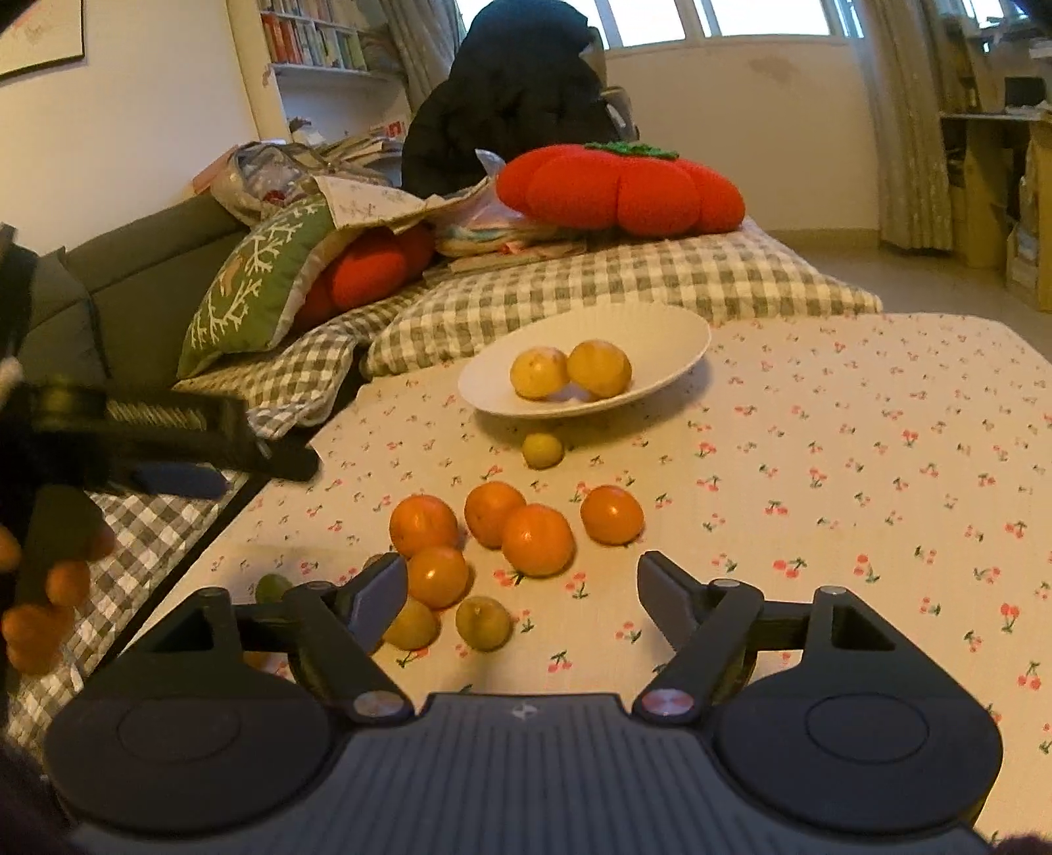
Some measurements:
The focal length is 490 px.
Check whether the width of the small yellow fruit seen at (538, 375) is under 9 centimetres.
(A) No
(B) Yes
(B)
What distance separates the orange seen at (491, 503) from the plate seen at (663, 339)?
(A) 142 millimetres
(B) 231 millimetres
(B)
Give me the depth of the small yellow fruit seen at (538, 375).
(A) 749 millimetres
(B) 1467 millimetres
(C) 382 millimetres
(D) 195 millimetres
(C)
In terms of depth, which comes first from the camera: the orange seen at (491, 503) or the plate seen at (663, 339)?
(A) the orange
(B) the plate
(A)
